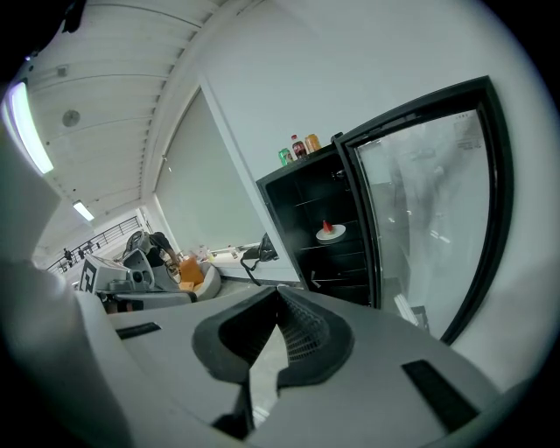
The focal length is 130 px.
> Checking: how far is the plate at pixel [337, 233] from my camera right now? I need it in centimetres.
62.7
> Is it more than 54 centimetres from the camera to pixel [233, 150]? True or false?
True
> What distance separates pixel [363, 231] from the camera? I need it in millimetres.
388
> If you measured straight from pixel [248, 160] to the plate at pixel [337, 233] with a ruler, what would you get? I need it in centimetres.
83.8
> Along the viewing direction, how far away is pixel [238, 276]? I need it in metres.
1.704
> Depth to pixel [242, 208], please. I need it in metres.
1.346
